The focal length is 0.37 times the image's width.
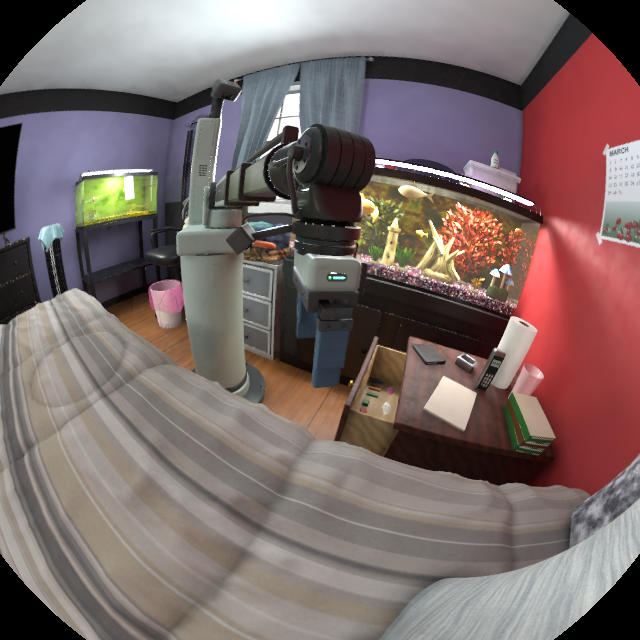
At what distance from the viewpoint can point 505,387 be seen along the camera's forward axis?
0.636 meters

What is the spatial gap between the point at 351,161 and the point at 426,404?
58.5 centimetres

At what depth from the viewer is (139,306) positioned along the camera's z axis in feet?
6.358

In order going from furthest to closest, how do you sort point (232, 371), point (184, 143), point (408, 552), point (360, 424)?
point (184, 143), point (232, 371), point (360, 424), point (408, 552)

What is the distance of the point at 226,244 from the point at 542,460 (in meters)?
1.241

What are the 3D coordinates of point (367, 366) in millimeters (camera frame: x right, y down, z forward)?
(157, 154, 770)

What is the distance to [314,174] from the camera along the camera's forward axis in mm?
180

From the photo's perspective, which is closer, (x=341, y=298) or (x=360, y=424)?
(x=341, y=298)

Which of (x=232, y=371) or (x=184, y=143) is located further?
(x=184, y=143)

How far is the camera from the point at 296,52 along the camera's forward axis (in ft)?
3.101

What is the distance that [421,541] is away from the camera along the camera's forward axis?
19.6 centimetres

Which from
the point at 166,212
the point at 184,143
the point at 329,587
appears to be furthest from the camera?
the point at 166,212

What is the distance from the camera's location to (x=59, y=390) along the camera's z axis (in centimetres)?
28.3

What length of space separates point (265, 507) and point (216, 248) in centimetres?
79.6

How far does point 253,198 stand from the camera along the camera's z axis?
421mm

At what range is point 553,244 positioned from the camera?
0.625 metres

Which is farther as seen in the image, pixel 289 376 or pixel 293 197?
pixel 289 376

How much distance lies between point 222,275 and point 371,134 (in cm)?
131.9

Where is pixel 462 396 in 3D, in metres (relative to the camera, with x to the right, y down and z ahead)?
(0.419, 0.225, 0.592)

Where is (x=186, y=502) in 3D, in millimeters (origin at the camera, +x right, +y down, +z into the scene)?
(-173, 236, 211)

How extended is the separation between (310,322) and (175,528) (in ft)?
1.121

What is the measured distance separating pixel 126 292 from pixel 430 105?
10.496 ft

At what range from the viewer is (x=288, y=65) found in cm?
106.7
